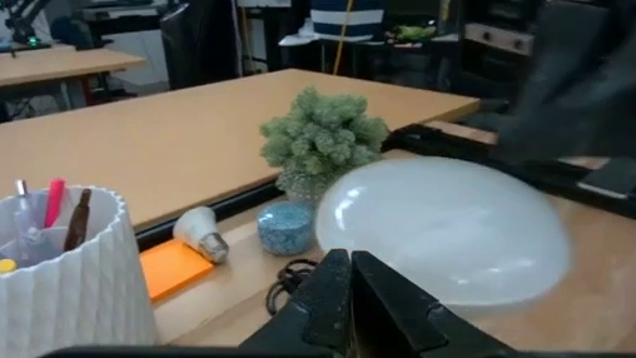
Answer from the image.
- the spot at [3, 109] camera depth (inches): 89.6
- real distance the spot at [108, 258] to the spot at [307, 224] (inches): 8.1
- depth reading for the spot at [108, 258] (inches): 9.7
- the spot at [624, 38] camera range (inches): 7.0
- distance from camera to the spot at [589, 200] (inches): 19.7
